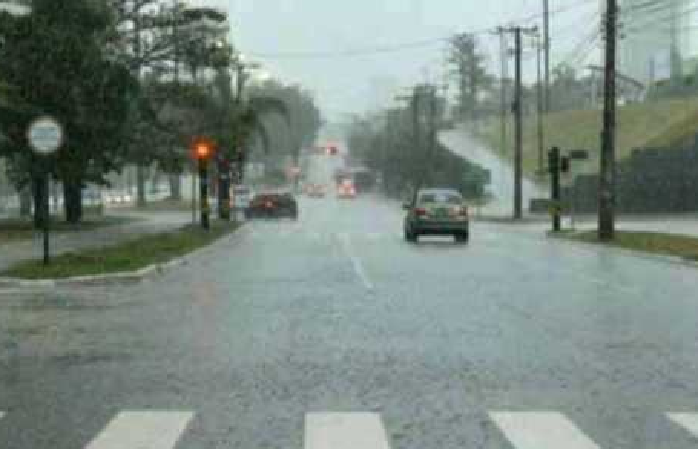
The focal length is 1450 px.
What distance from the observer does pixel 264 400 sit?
1120 cm

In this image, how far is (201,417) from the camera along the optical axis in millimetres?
10431

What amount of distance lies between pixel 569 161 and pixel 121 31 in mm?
20390

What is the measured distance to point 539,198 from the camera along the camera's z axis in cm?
7876

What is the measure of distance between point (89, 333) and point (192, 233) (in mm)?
28370

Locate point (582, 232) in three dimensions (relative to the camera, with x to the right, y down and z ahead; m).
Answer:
(7.59, 0.25, 47.17)

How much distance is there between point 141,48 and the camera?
62525mm

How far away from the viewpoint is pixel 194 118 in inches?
2424

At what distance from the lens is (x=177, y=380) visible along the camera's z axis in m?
12.3

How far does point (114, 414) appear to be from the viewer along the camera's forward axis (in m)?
10.6

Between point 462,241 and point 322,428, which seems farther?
point 462,241

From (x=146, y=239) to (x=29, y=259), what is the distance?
9746mm

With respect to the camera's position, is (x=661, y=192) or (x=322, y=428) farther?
(x=661, y=192)

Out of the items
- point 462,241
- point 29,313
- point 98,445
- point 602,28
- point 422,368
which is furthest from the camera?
point 602,28

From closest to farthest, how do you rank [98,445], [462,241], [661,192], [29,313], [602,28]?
[98,445]
[29,313]
[462,241]
[602,28]
[661,192]

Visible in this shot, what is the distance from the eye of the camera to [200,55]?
203ft

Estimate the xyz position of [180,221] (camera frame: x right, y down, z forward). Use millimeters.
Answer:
(-7298, -138, 63105)

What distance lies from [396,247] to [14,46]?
15.3 meters

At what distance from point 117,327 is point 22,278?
7.54m

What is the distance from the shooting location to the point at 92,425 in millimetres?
10090

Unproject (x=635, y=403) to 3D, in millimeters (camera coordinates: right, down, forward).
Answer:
(2160, 1351, 10937)

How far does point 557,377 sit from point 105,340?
208 inches

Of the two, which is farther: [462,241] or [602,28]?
[602,28]
